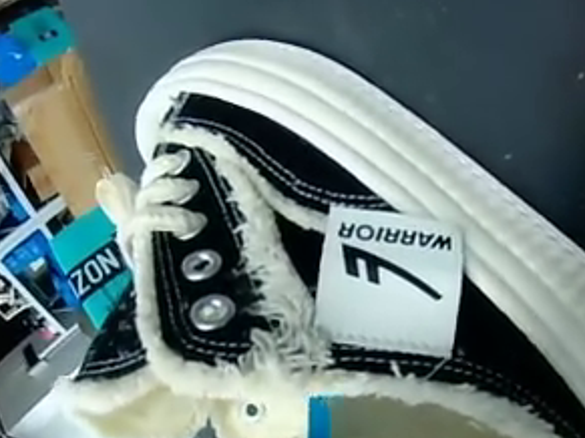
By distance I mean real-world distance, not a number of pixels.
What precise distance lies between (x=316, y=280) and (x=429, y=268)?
2.8 centimetres

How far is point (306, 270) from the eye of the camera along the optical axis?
10.7cm

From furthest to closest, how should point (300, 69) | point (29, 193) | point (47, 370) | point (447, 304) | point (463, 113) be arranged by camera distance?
point (47, 370) > point (29, 193) > point (300, 69) > point (463, 113) > point (447, 304)

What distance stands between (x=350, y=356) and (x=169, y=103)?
129 mm

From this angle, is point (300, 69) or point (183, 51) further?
point (183, 51)

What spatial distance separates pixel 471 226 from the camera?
0.105m

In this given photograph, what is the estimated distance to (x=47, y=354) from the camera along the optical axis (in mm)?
3502

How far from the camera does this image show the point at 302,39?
0.153m

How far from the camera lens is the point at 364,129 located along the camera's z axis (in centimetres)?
12.6

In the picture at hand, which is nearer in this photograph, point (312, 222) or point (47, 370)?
point (312, 222)

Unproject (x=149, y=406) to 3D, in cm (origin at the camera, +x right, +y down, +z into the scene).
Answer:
(-5.2, 6.5, 13.4)

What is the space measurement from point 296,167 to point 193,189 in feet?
0.117

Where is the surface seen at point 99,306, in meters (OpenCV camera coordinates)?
(-0.224, 0.090, 0.447)

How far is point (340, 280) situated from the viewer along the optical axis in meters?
0.100

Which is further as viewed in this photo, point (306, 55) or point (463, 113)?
point (306, 55)

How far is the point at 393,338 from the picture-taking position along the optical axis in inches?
3.64

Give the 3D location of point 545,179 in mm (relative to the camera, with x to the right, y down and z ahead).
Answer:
(68, -15, 102)

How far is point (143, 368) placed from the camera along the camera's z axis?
0.093m

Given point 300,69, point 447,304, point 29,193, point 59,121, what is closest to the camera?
point 447,304

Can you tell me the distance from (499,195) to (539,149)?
0.019 meters

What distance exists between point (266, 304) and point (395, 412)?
0.071m

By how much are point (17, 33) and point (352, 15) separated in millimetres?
1548

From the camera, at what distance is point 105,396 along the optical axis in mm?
92
